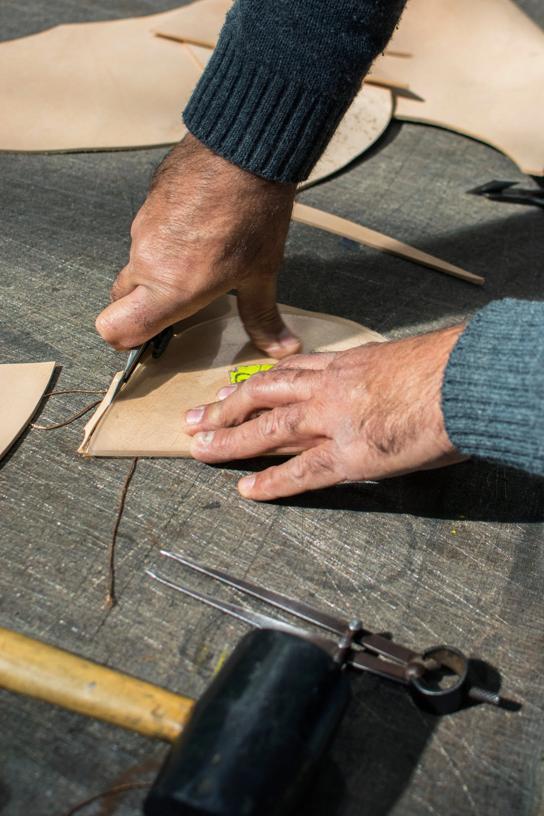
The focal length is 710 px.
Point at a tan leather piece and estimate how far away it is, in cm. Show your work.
Position in the image: (199, 376)
Endpoints: (79, 449), (341, 317)
Span in the image = sqrt((341 - 79)**2 + (449 - 317)**2) = 293 px
Real span ~ 22.6 cm
Depth = focal length * real span / span in the image = 710 * 22.6 / 293 = 54.8 cm
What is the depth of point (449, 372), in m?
0.415
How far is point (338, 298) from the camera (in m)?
0.642
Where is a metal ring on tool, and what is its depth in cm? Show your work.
Position in the image: (453, 691)
Endpoints: (440, 713), (448, 646)
Span in the image = sqrt((448 - 440)**2 + (713 - 646)**2) = 67 px
Real span ~ 3.8 cm
Depth = focal length * real span / span in the image = 710 * 3.8 / 67 = 40.3 cm
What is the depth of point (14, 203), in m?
0.684
